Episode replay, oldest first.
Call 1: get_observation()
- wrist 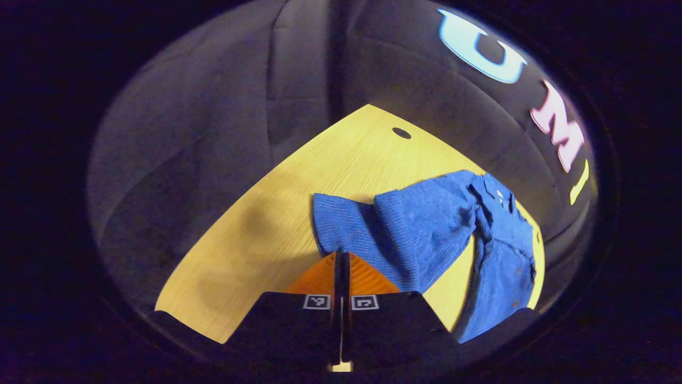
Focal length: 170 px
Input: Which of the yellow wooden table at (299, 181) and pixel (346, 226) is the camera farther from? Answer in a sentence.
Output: Checking the yellow wooden table at (299, 181) against pixel (346, 226), the farther from the camera turns out to be the yellow wooden table at (299, 181).
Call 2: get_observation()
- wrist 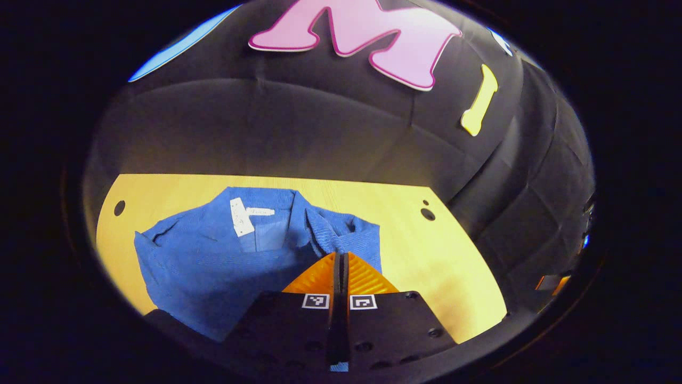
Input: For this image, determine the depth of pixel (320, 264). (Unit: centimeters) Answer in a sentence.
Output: Pixel (320, 264) sits 11.9 cm from the camera.
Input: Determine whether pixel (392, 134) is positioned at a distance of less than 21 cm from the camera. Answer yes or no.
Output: No.
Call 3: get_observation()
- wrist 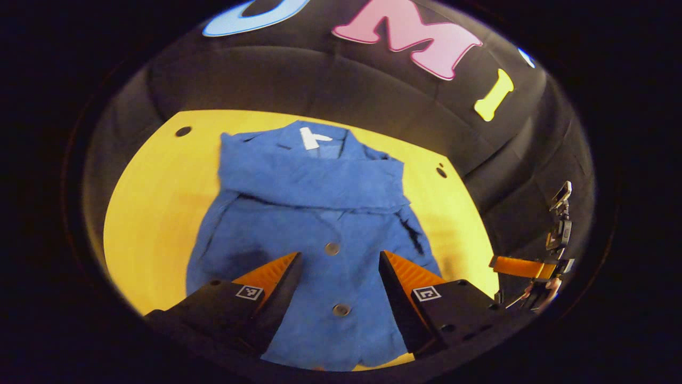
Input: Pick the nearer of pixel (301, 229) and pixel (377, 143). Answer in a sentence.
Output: For pixel (301, 229) versus pixel (377, 143), closer to the camera is pixel (301, 229).
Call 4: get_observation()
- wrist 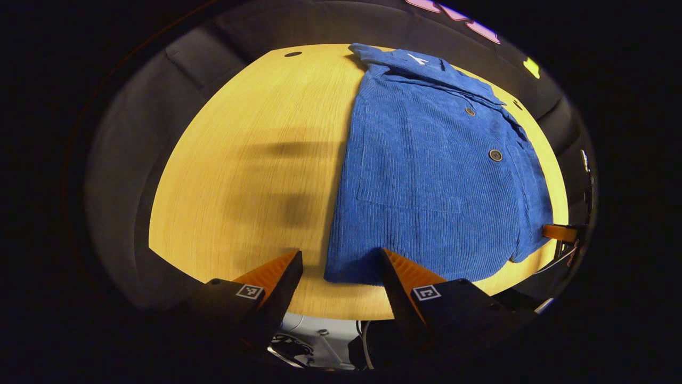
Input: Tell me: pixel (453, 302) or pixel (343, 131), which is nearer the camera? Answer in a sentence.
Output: In this photo, of pixel (453, 302) and pixel (343, 131), the one closer to the camera is pixel (453, 302).
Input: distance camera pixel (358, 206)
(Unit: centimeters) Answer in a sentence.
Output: Pixel (358, 206) lies at roughly 14.9 cm from the camera.
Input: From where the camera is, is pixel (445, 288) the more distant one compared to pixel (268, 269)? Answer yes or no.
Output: No.
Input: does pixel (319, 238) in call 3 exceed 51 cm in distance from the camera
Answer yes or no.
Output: No.
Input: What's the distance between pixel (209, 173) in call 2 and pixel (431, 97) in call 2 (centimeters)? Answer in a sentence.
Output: Measured in 3D, the distance from pixel (209, 173) in call 2 to pixel (431, 97) in call 2 is 52.3 cm.
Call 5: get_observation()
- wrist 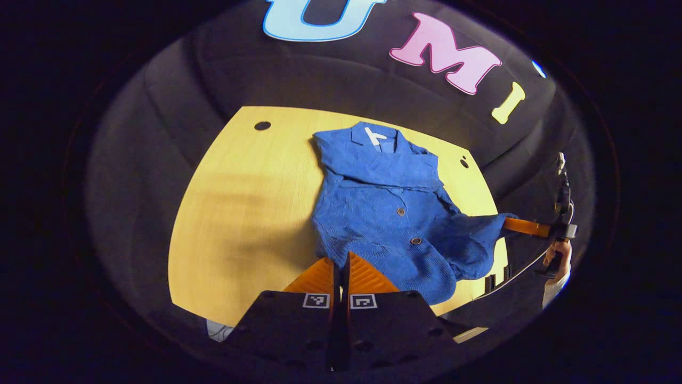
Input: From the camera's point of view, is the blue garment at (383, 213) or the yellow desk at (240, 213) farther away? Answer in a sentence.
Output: Of the two, the yellow desk at (240, 213) and the blue garment at (383, 213), the farther is the blue garment.
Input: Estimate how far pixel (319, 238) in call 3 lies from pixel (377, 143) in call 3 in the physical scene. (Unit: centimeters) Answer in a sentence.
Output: A string stretched from pixel (377, 143) in call 3 to pixel (319, 238) in call 3 would measure 38.7 cm.
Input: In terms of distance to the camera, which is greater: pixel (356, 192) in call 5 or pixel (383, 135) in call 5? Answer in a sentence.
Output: Of the two, pixel (356, 192) in call 5 and pixel (383, 135) in call 5, the farther is pixel (383, 135) in call 5.
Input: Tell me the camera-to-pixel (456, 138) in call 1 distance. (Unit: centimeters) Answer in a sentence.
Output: The camera is separated from pixel (456, 138) in call 1 by 43.6 cm.
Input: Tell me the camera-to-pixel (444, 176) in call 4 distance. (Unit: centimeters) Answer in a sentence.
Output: The distance from the camera to pixel (444, 176) in call 4 is 15.7 cm.
